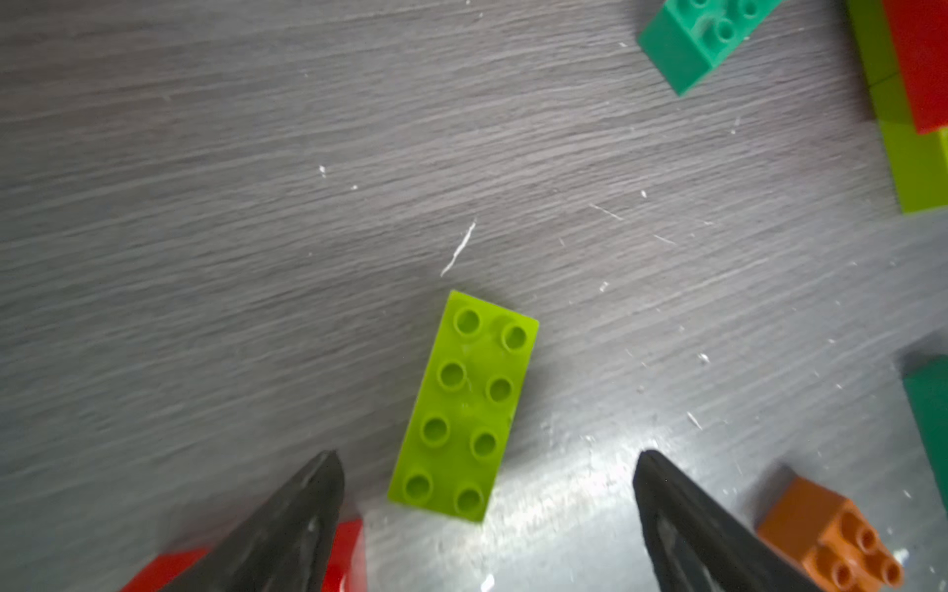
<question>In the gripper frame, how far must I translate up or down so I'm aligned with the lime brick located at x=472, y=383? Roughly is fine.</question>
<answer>Up: 17 mm.</answer>
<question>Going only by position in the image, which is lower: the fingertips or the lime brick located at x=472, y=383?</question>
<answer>The fingertips.</answer>
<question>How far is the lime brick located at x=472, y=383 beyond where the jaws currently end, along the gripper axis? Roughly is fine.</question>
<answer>15 mm.</answer>
